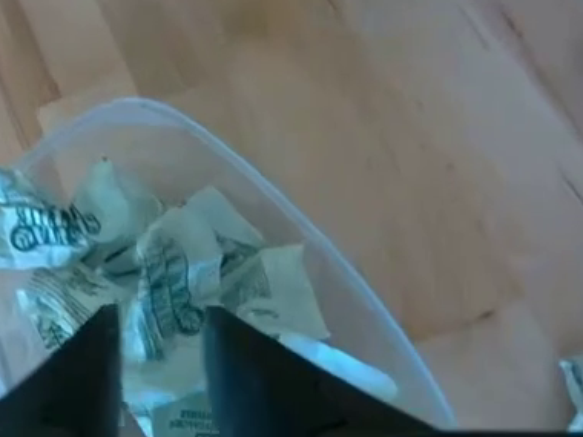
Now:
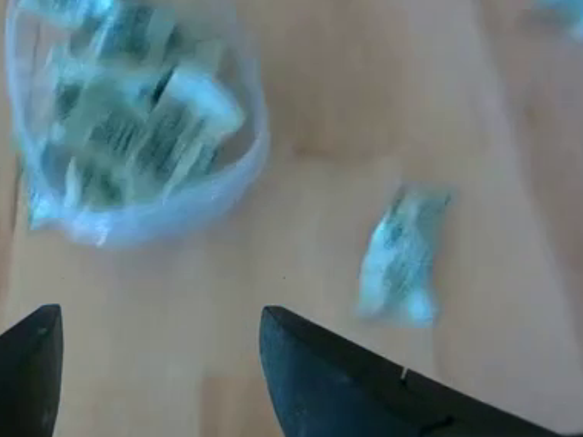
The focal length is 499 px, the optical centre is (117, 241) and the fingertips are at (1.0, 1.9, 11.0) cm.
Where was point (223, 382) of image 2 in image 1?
out of view
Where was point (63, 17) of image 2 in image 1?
[35, 255]
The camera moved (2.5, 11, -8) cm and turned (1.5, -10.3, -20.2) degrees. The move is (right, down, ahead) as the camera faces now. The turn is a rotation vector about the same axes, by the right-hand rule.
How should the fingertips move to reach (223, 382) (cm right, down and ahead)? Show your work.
Match in image 1: out of view, so can't triangulate
Depth by eye ~ 19.5 cm
Right of the camera = (x - centre x) * depth / focal length = (223 - 117) * 19.5 / 499 = 4.1 cm
Down from the camera = (y - centre y) * depth / focal length = (382 - 241) * 19.5 / 499 = 5.5 cm
Offset = (right, down, depth) - fingertips = (4.1, 5.5, 19.5) - (1.0, 1.9, 11.0) = (3.1, 3.6, 8.5) cm
If I closed now, would that point be between the fingertips? no
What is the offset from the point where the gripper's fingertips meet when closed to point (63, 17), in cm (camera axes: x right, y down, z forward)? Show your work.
Match in image 1: (35, 255)
Lens distortion: small
Without the rotation = (35, 255) rotated by (-1.5, 10.3, 20.2) degrees = (122, 254)
Shift in y = 254 - 17 = 237 px
Pixels from centre = 254 - 241 = 13 px
Depth = (focal length * move down - pixels from centre * move ahead) / shift = (499 * 11 - 13 * (-8)) / 237 = (5489 - (-104)) / 237 = 5593 / 237 = 23.6 cm
Right of the camera = (x - centre x) * depth / focal length = (63 - 117) * 23.6 / 499 = -2.6 cm
Down from the camera = (y - centre y) * depth / focal length = (17 - 241) * 23.6 / 499 = -10.6 cm
Offset = (right, down, depth) - fingertips = (-2.6, -10.6, 23.6) - (1.0, 1.9, 11.0) = (-3.6, -12.5, 12.6) cm
If I closed now, would that point be between the fingertips? no
